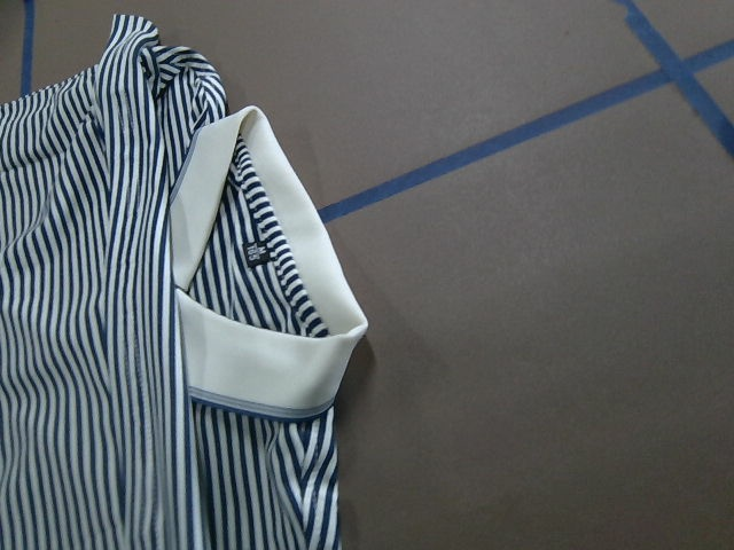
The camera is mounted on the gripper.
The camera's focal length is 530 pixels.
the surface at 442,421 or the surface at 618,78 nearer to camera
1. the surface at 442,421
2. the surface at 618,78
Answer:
1.
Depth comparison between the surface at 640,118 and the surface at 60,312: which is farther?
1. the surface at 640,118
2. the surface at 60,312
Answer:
2.
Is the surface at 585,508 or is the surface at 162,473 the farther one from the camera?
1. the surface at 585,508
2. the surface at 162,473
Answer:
2.
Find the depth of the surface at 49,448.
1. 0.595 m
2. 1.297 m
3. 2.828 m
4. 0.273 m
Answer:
4.
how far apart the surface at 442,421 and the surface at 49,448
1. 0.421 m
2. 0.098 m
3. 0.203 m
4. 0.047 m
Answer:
3.
